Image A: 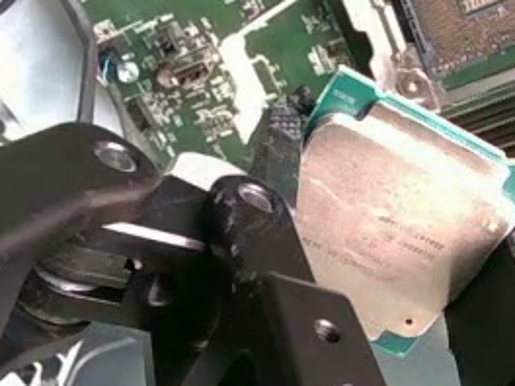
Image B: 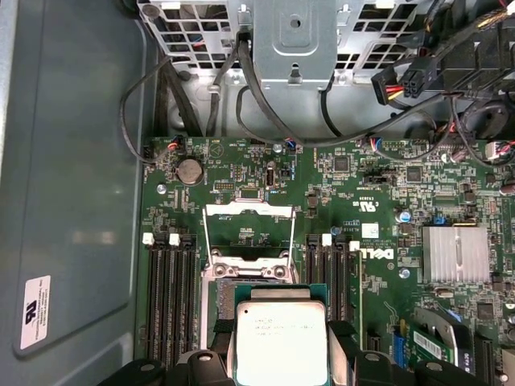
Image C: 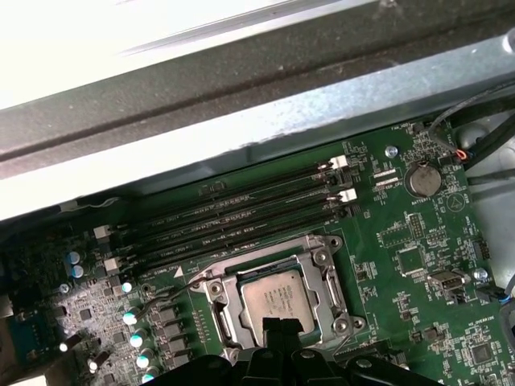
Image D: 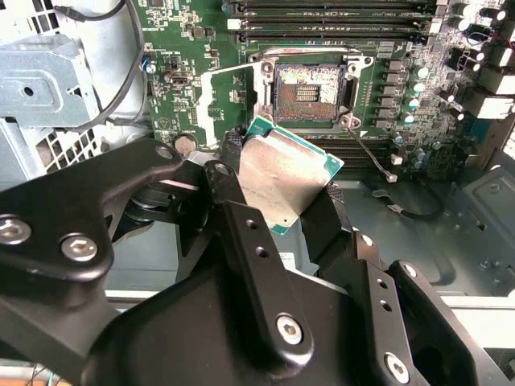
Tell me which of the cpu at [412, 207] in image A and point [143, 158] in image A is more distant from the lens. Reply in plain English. The cpu at [412, 207] in image A is further.
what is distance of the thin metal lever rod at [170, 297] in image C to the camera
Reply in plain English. Roughly 19cm from the viewpoint.
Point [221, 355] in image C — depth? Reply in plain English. Looks like 21cm.
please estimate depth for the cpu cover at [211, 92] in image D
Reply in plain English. About 28cm from the camera.
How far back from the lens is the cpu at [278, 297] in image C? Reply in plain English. Estimated at 20cm.
